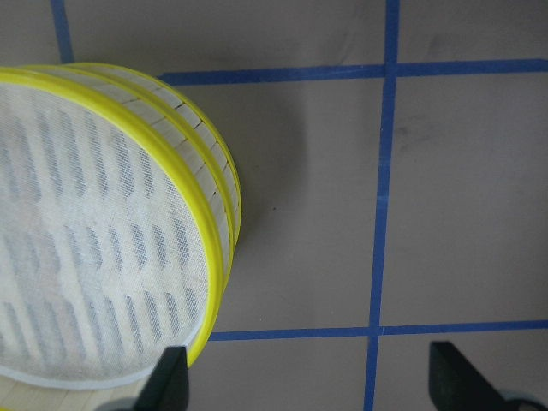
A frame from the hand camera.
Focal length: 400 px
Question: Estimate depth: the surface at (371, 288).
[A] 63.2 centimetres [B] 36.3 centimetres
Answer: [B]

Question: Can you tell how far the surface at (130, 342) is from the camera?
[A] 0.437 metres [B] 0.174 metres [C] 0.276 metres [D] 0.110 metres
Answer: [C]

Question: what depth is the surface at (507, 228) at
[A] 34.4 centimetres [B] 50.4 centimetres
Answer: [A]

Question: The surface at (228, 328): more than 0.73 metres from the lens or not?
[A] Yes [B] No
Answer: [B]

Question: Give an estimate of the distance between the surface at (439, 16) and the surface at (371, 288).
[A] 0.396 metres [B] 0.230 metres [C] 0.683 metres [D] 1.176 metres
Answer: [B]

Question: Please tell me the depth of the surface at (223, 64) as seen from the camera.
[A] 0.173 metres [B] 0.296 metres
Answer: [B]

